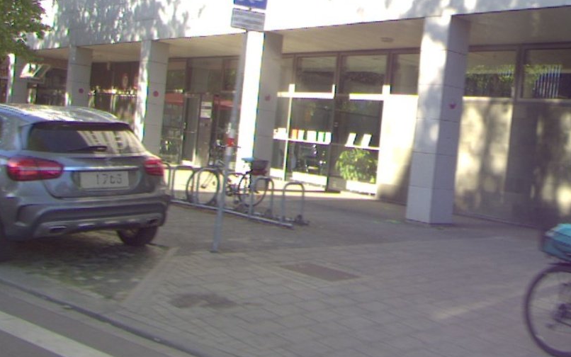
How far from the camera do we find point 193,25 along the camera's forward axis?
64.9 feet

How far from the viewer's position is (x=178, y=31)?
20.5 m

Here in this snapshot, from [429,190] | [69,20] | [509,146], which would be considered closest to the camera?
[429,190]

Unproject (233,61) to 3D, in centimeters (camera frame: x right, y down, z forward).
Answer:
(-155, -361, 2309)

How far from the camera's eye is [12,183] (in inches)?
289

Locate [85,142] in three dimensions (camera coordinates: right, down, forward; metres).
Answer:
(-1.97, -0.36, 7.71)

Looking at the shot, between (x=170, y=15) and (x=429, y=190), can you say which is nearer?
(x=429, y=190)

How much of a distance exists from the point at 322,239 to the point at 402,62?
9739mm

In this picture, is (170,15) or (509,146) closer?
(509,146)

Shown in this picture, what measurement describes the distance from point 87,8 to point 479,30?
677 inches

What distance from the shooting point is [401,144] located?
16.5 metres

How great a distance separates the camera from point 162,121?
22.3 metres

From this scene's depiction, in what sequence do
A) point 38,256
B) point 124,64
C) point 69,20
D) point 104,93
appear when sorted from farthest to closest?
point 104,93 → point 124,64 → point 69,20 → point 38,256

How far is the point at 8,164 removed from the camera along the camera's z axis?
736cm

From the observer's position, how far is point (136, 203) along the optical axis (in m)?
7.84

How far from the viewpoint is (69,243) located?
29.5 feet

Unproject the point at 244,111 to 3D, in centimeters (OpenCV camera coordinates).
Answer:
(-91, -156, 1745)

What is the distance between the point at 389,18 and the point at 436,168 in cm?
310

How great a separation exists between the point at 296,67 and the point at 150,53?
458cm

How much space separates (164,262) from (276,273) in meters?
1.23

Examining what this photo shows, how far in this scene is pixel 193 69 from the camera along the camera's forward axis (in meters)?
28.1

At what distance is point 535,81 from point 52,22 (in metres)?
18.4

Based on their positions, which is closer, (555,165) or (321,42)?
(555,165)
